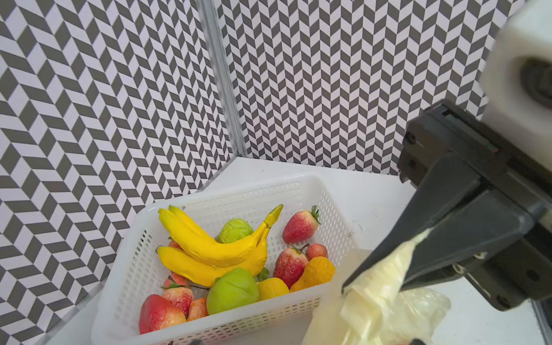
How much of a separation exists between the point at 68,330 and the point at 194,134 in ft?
1.491

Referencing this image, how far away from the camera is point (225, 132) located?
83.4 centimetres

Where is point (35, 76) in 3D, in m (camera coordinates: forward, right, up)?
(0.430, -0.342, 0.124)

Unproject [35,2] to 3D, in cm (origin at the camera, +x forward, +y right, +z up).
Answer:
(42.8, -33.0, 21.7)

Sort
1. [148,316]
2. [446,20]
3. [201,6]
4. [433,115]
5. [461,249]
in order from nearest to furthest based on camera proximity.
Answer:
[461,249] → [433,115] → [148,316] → [446,20] → [201,6]

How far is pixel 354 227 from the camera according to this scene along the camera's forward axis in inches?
14.32

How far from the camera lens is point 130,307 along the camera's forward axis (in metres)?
0.352

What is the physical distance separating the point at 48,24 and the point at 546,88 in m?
0.576

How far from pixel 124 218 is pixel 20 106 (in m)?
0.229

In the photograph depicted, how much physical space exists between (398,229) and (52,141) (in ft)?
1.727

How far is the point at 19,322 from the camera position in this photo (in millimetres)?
415

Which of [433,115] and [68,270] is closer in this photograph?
[433,115]

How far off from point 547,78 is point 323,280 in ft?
1.114

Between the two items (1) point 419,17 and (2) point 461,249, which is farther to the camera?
(1) point 419,17

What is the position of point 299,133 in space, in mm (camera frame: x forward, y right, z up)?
(778, 77, 103)

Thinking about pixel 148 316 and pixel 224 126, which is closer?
pixel 148 316

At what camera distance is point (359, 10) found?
0.578 meters

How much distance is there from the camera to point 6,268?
1.332 ft

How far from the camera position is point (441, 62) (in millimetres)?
554

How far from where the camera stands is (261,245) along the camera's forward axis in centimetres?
41.0

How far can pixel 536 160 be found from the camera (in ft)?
0.360

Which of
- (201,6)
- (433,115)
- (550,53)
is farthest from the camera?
(201,6)

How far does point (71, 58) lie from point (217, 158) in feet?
1.286
